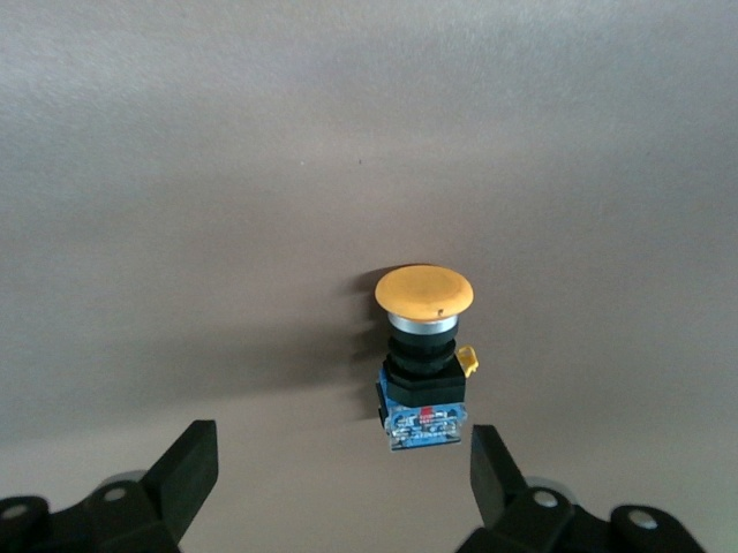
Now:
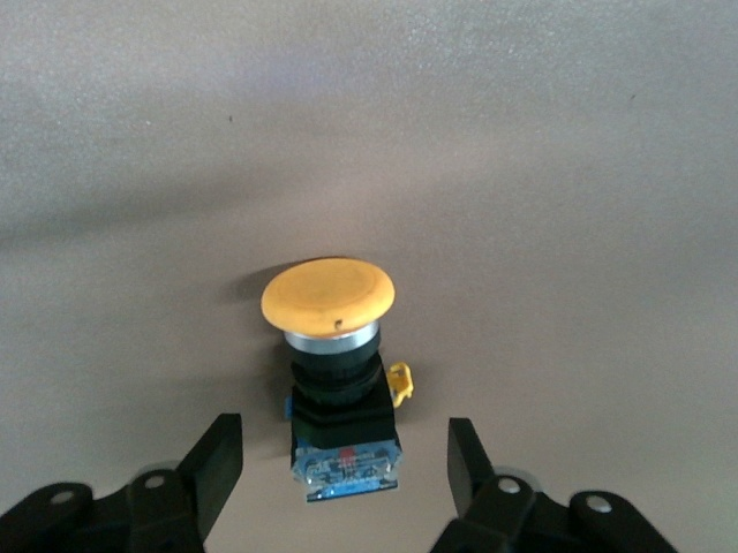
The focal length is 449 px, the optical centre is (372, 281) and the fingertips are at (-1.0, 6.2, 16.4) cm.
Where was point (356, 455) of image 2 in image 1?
[434, 413]
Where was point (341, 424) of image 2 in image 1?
[425, 389]
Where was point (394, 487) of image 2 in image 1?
[458, 442]
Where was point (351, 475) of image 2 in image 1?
[427, 429]
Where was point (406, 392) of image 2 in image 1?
[472, 367]
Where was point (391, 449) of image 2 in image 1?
[459, 411]
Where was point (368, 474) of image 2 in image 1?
[440, 429]
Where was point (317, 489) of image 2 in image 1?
[401, 439]
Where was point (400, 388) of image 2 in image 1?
[468, 365]
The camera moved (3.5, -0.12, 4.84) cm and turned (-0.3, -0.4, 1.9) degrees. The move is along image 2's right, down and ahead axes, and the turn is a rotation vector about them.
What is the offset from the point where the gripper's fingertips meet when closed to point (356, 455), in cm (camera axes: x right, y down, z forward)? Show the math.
Match in image 1: (434, 413)
Lens distortion: small
Corrected for the turn = (434, 413) rotated by (0.3, 0.4, -1.9) degrees = (441, 408)
Disparity in x = 441 - 356 = 85 px
Pixels from centre = 441 - 372 = 69 px
Depth = (focal length × move right - pixels from centre × move ahead) / disparity = (449 × 3.5 - 69 × 4.84) / 85 = (1571.5 - 333.96) / 85 = 1237.54 / 85 = 14.6 cm
Right of the camera = (x - centre x) × depth / focal length = (356 - 372) × 14.6 / 449 = -0.5 cm
Down from the camera = (y - centre y) × depth / focal length = (455 - 281) × 14.6 / 449 = 5.7 cm
Offset = (right, down, depth) - fingertips = (-0.5, 5.7, 14.6) - (-1.0, 6.2, 16.4) = (0.5, -0.5, -1.8) cm
Is that point where the fingertips would close? yes
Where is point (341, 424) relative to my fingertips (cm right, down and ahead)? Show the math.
Match in image 1: (425, 389)
Lens distortion: small
Corrected for the turn = (425, 389) rotated by (0.3, 0.4, -1.9) degrees = (432, 385)
Disparity in x = 432 - 341 = 91 px
Pixels from centre = 432 - 372 = 60 px
Depth = (focal length × move right - pixels from centre × move ahead) / disparity = (449 × 3.5 - 60 × 4.84) / 91 = (1571.5 - 290.4) / 91 = 1281.1 / 91 = 14.1 cm
Right of the camera = (x - centre x) × depth / focal length = (341 - 372) × 14.1 / 449 = -1.0 cm
Down from the camera = (y - centre y) × depth / focal length = (424 - 281) × 14.1 / 449 = 4.5 cm
Offset = (right, down, depth) - fingertips = (-1.0, 4.5, 14.1) - (-1.0, 6.2, 16.4) = (0.0, -1.7, -2.3) cm
Is that point where the fingertips would close? no
